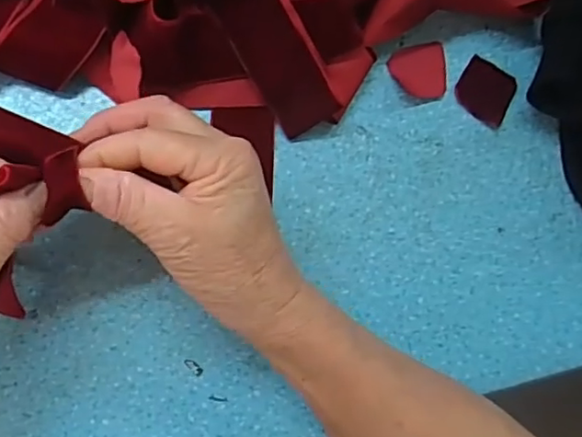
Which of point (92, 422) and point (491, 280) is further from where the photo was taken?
point (491, 280)

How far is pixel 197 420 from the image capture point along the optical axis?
323mm

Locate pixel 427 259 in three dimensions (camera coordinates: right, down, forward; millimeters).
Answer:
(79, 24, 354)

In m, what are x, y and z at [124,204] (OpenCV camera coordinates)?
(-0.072, -0.006, 0.257)

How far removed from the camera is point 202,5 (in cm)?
33.4

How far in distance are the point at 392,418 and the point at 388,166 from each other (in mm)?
146

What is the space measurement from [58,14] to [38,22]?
13mm

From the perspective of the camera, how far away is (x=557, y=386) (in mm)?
1237

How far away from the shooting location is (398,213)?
0.356 meters

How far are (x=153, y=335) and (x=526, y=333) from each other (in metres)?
0.211

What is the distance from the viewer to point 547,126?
14.72 inches

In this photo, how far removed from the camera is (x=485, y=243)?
0.359m

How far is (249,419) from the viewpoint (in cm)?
32.6

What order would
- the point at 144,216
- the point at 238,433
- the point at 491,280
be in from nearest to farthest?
1. the point at 144,216
2. the point at 238,433
3. the point at 491,280

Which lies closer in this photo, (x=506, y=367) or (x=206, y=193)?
(x=206, y=193)

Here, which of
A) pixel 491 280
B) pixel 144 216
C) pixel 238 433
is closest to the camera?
pixel 144 216

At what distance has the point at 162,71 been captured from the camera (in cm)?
32.1

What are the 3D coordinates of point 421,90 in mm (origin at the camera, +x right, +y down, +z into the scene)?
(78, -76, 367)

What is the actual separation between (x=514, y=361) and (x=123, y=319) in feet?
0.722

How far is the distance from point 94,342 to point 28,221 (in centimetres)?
9.4

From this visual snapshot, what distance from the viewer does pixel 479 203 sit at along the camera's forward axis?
14.26 inches

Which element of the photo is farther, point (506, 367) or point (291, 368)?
point (506, 367)
